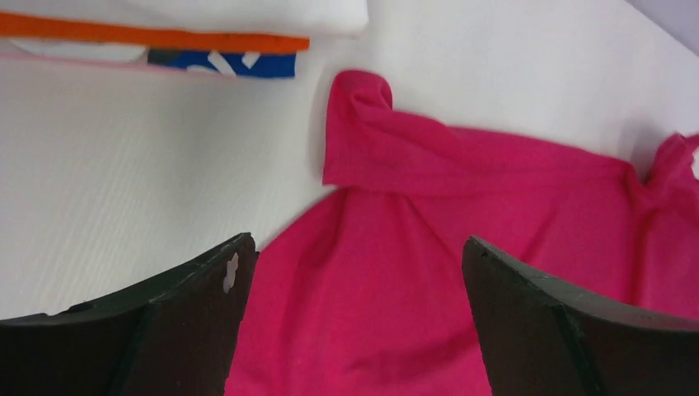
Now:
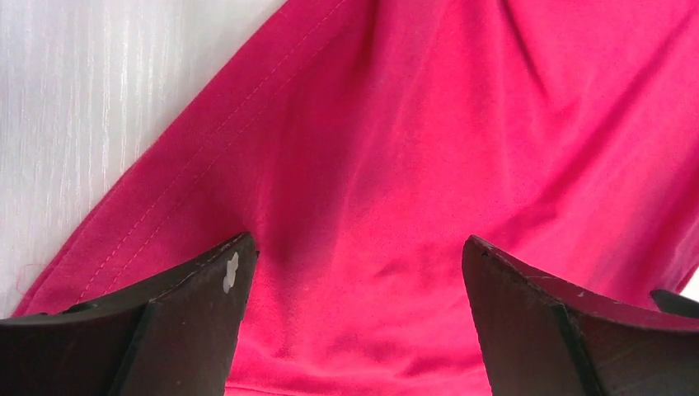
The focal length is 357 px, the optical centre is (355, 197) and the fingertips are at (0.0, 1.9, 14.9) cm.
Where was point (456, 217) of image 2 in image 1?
[404, 334]
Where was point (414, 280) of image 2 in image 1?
[375, 376]
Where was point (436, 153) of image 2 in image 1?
[383, 289]
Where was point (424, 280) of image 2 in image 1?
[382, 377]
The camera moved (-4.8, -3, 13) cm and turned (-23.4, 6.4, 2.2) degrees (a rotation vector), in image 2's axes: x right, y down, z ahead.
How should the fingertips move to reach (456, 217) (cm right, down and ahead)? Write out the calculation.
In image 1: (404, 334)
Lens distortion: small
With the camera's turn undone = (404, 334) rotated by (23.4, -6.4, -2.2) degrees = (364, 180)
Disparity in x = 364 - 456 = -92 px
Pixels from centre = 364 - 355 = 9 px
Depth = (focal length · move right - pixels from centre · move ahead) / disparity = (357 · (-4.8) - 9 · 13) / (-92) = (-1713.6 - 117) / (-92) = -1830.6 / (-92) = 19.9 cm
Right of the camera = (x - centre x) · depth / focal length = (456 - 355) · 19.9 / 357 = 5.6 cm
Down from the camera = (y - centre y) · depth / focal length = (217 - 197) · 19.9 / 357 = 1.1 cm
Offset = (right, down, depth) - fingertips = (5.6, 1.1, 19.9) - (0.0, 1.9, 14.9) = (5.6, -0.8, 5.0) cm
If I closed now, would that point be between the fingertips? no
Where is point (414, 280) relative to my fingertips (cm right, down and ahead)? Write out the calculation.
In image 1: (375, 376)
Lens distortion: small
With the camera's turn undone = (375, 376) rotated by (23.4, -6.4, -2.2) degrees = (338, 217)
Disparity in x = 338 - 414 = -76 px
Pixels from centre = 338 - 355 = -17 px
Depth = (focal length · move right - pixels from centre · move ahead) / disparity = (357 · (-4.8) - (-17) · 13) / (-76) = (-1713.6 - (-221)) / (-76) = -1492.6 / (-76) = 19.6 cm
Right of the camera = (x - centre x) · depth / focal length = (414 - 355) · 19.6 / 357 = 3.2 cm
Down from the camera = (y - centre y) · depth / focal length = (280 - 197) · 19.6 / 357 = 4.6 cm
Offset = (right, down, depth) - fingertips = (3.2, 4.6, 19.6) - (0.0, 1.9, 14.9) = (3.2, 2.7, 4.7) cm
If I closed now, would that point be between the fingertips? no
